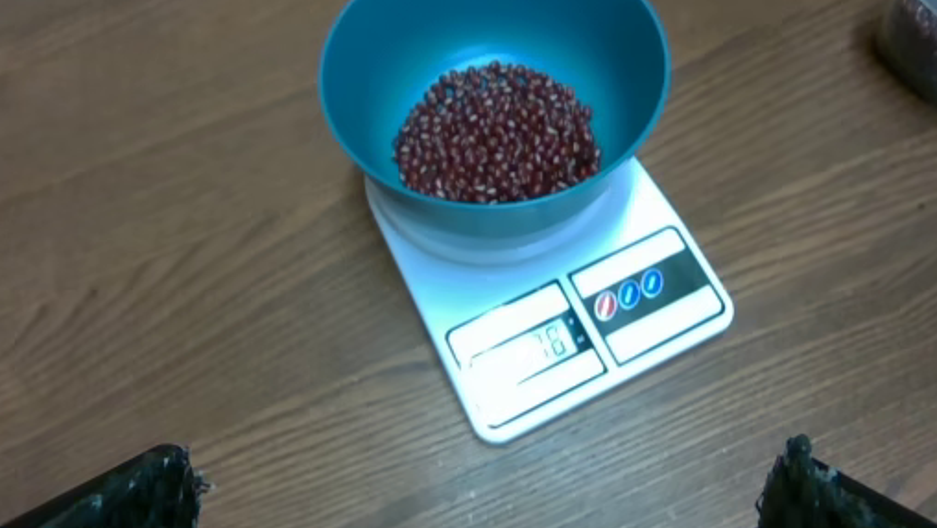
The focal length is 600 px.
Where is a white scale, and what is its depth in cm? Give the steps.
Position in the image: (557, 307)
Opposite edges: (423, 319), (665, 198)
Size in the image = √((665 - 423)² + (319 - 198)²) = 271 px
True size ≈ 15.1 cm
Depth = focal length × true size / size in the image = 600 × 15.1 / 271 = 33.4 cm
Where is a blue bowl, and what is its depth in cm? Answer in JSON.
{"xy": [510, 0], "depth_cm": 34.1}
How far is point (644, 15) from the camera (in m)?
0.293
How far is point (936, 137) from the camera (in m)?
0.373
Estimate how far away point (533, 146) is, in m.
0.327
